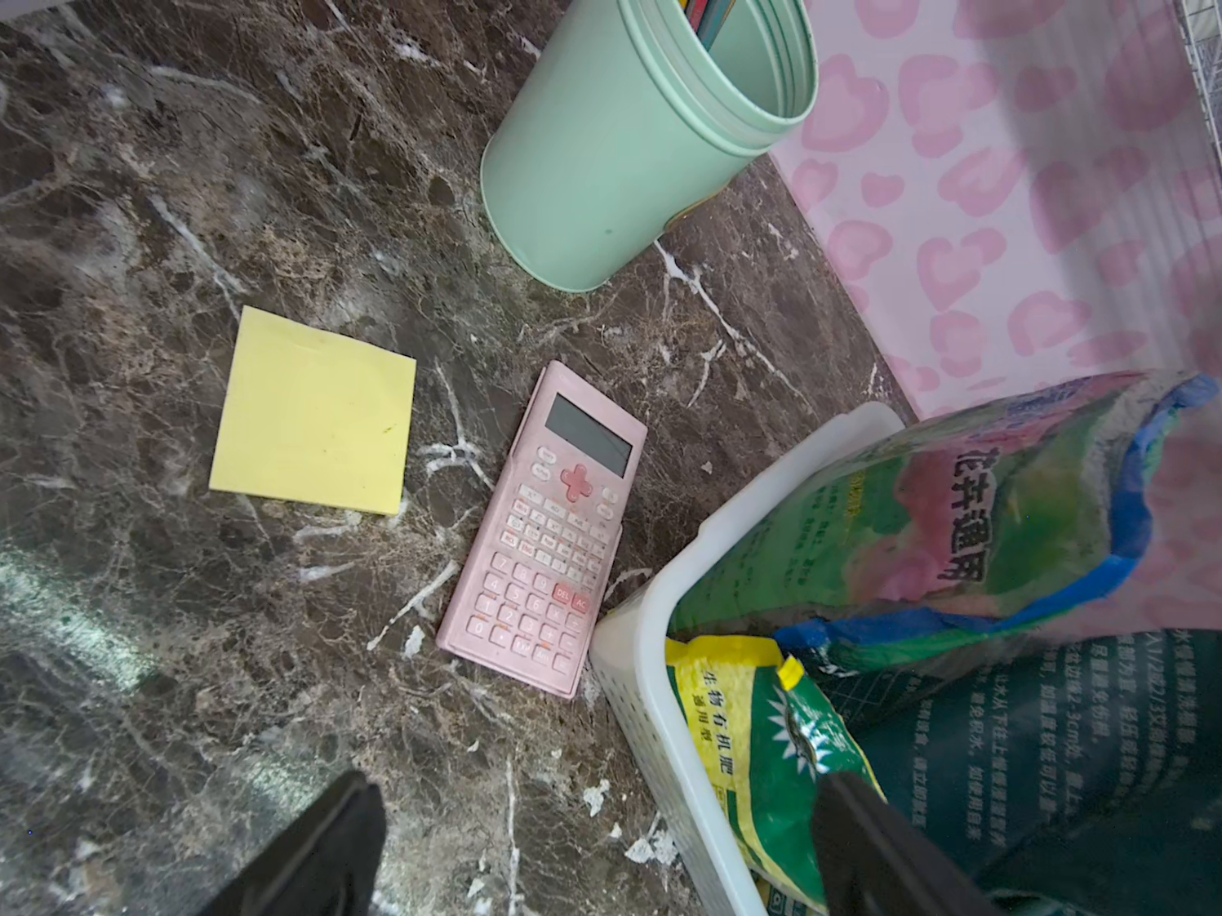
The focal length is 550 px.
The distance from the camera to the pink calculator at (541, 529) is 29.5 centimetres.
